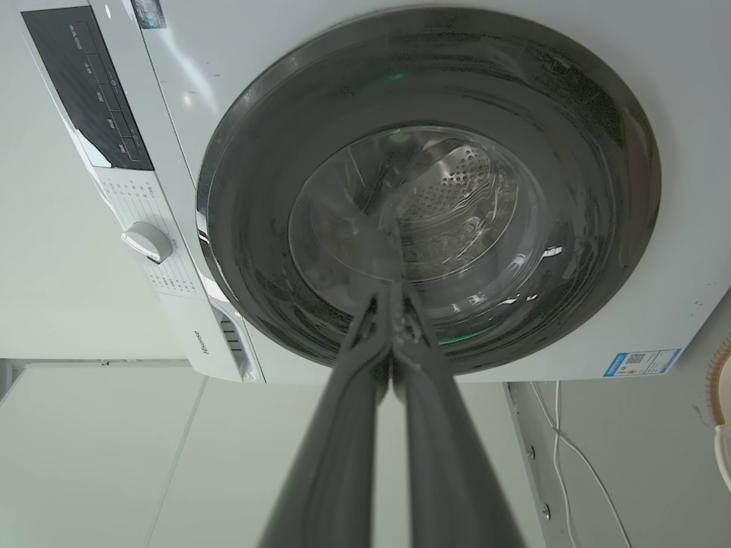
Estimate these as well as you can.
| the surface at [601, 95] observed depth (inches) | 12 |
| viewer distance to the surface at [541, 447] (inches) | 48 |
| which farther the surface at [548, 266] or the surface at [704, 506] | surface at [704, 506] |
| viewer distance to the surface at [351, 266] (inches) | 20 |
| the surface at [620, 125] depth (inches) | 13 |
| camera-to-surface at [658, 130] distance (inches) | 15 |
